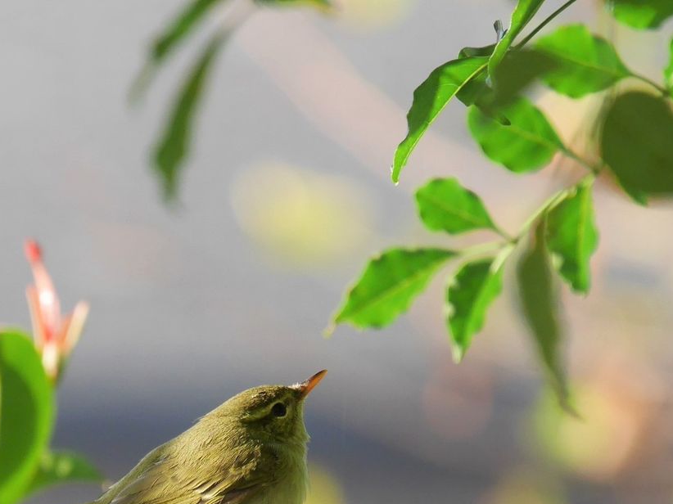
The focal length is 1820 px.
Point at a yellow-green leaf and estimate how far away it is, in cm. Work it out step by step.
Pixel: (390, 285)
Endpoints: (333, 324), (450, 249)
Apparent size = √((450 − 333)² + (324 − 249)²) = 139 px
Actual size ≈ 3.5 cm
Distance = focal length × actual size / apparent size = 1820 × 3.5 / 139 = 45.8 cm
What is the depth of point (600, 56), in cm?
42.6
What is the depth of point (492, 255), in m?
0.464
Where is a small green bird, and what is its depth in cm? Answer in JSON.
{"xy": [197, 493], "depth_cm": 61.6}
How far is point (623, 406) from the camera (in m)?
0.920
